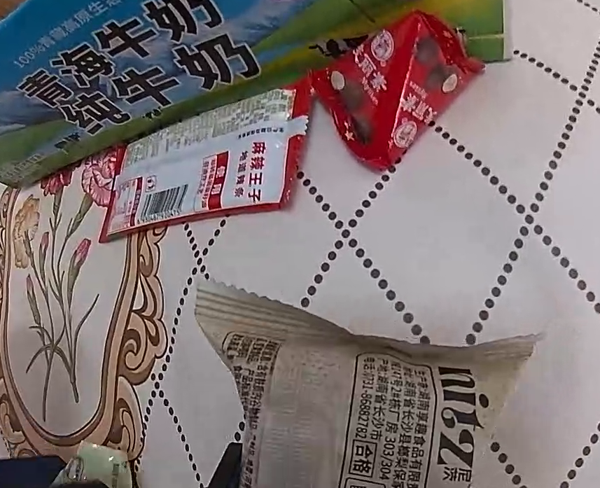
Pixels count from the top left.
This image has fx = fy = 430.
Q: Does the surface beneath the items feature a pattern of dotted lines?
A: Yes, the surface features dark dotted lines that cross one another.
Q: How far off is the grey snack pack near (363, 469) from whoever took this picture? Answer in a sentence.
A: The z-distance from the camera to the grey snack pack near (363, 469) is 3.0 inches.
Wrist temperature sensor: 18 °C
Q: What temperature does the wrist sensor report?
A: The wrist sensor reports a temperature of 18 °C.
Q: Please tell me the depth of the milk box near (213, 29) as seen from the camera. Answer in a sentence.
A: The camera's distance to the milk box near (213, 29) comes out to 6.2 inches.
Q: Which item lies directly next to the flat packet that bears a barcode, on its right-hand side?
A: A red pyramid-shaped packet lies next to it on the right.
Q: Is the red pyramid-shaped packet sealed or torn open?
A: Sealed
